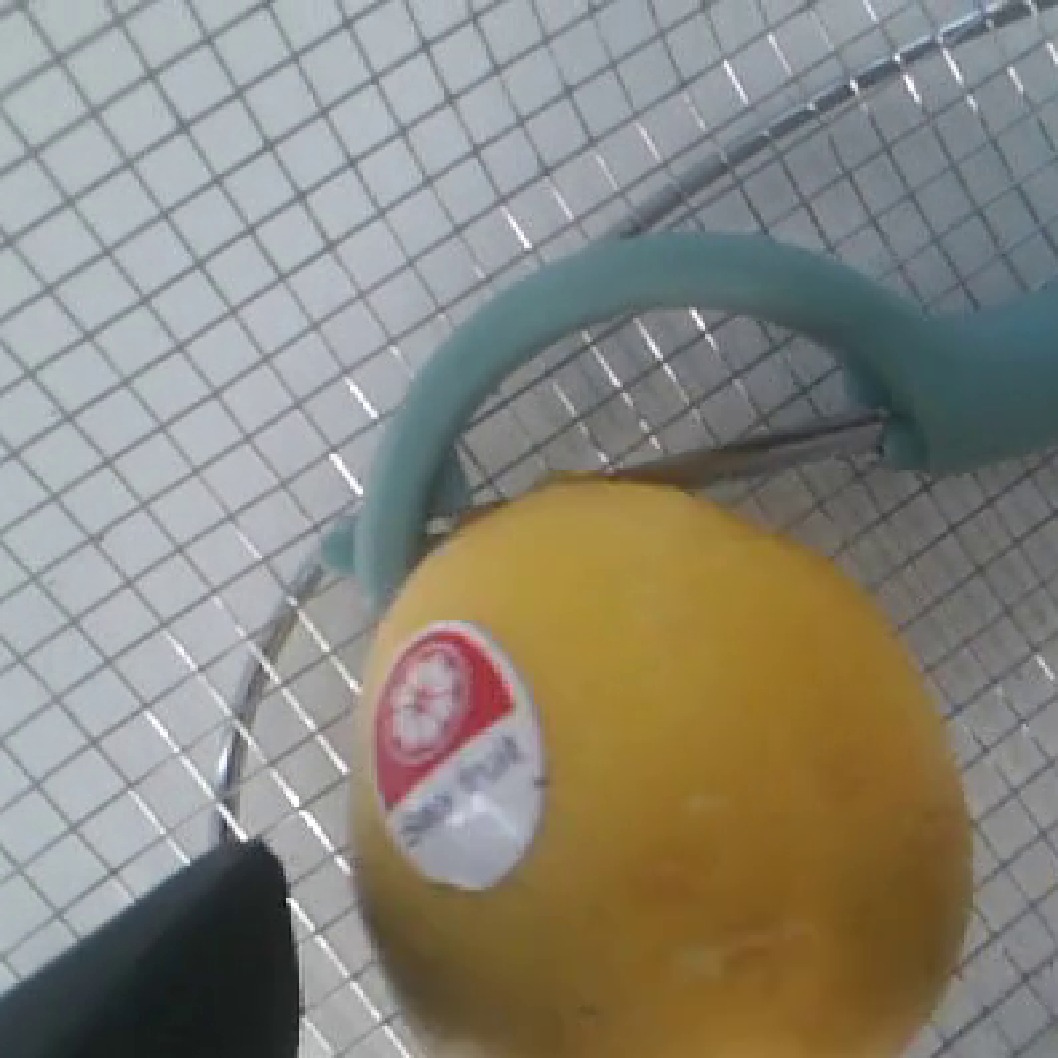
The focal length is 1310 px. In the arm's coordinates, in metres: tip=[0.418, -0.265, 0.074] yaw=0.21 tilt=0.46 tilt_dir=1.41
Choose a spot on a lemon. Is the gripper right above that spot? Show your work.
Lemon: at (666, 834)
Where the gripper would land: (719, 932)
Gap right in the picture: about -0.008 m
Gap up in the picture: about 0.011 m
Picture right, in the arm's axes = (cos(yaw), sin(yaw)) = (cos(0.21), sin(0.21)) = (0.978, 0.208)
Picture up, in the arm's axes = (-sin(yaw), cos(yaw)) = (-0.208, 0.978)
Move = gap right * picture right + gap up * picture up = -0.008 * (0.978, 0.208) + 0.011 * (-0.208, 0.978) = (-0.010, 0.009) m
New position = tip + move = (0.418, -0.265) + (-0.010, 0.009) = (0.408, -0.256) m
Length of the move = sqrt((-0.010)^2 + 0.009^2) = 0.013 m
Lined up (within 0.02 m)? 0.013 < 0.02, so yes
